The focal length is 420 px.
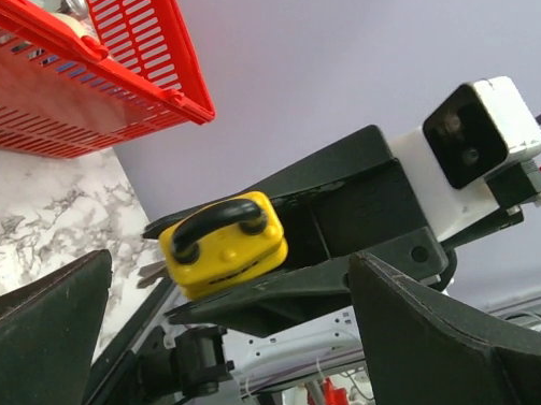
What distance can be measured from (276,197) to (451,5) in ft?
2.158

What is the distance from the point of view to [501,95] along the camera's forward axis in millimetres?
191

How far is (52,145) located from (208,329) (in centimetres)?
32.3

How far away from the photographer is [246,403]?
916 mm

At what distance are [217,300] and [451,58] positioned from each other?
691 millimetres

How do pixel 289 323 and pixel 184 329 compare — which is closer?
pixel 289 323

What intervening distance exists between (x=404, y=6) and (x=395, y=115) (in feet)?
0.577

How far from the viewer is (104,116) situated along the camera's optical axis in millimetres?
491

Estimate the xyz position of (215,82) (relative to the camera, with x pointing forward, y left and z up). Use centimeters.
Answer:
(76.8, 10.1, 22.1)

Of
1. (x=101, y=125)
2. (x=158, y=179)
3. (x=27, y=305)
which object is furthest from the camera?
(x=158, y=179)

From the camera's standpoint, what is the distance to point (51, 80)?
36.8 centimetres

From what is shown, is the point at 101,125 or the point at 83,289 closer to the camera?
the point at 83,289

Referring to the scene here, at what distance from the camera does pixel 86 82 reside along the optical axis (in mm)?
390

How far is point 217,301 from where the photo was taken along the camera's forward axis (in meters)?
0.170

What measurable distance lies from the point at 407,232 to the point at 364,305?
88mm

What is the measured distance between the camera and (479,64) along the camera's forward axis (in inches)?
28.03

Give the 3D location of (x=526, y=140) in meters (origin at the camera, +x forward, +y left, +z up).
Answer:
(0.185, -0.109, 0.027)

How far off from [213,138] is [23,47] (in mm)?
489

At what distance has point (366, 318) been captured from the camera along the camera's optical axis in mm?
130

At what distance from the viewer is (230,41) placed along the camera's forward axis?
2.455 ft

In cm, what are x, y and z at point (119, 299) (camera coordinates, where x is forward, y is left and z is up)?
(63.6, 23.3, -15.0)

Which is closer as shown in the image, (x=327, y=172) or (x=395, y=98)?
(x=327, y=172)

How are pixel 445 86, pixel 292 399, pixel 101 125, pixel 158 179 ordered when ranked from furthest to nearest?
pixel 292 399
pixel 158 179
pixel 445 86
pixel 101 125
